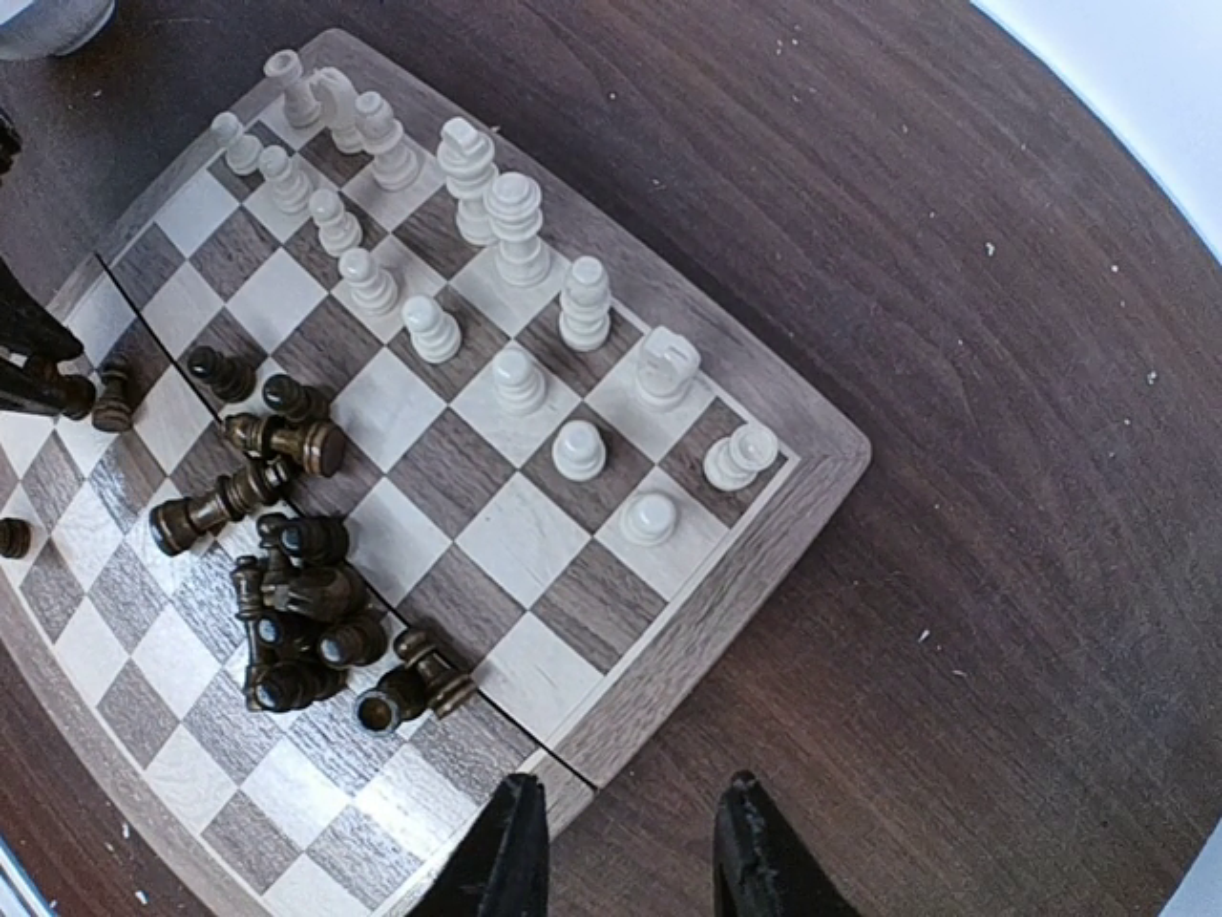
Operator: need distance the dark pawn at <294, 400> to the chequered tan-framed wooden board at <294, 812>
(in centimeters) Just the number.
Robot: 13.4
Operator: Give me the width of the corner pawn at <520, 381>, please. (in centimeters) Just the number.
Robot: 1.5
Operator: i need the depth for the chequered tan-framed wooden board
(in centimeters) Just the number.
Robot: 17.2
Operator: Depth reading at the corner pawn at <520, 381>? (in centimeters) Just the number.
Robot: 19.0
